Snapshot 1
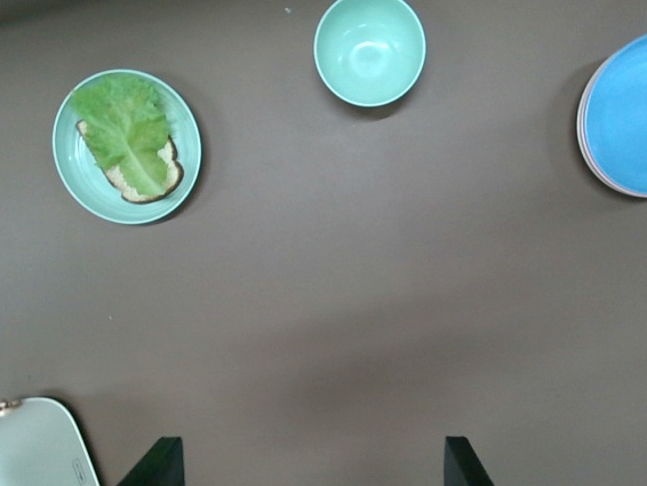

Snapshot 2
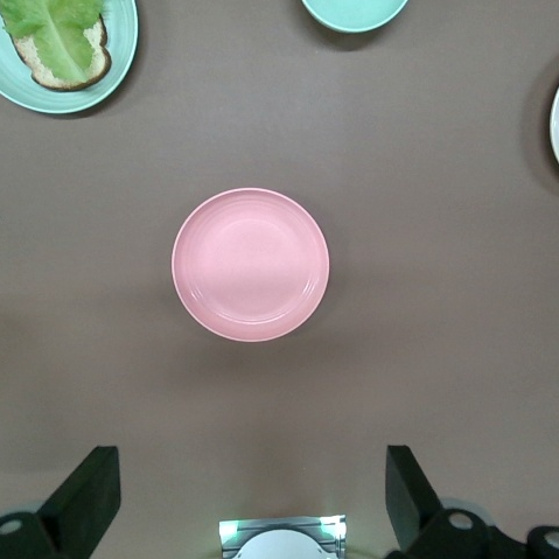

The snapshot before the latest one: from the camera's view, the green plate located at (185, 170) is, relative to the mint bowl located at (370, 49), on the left.
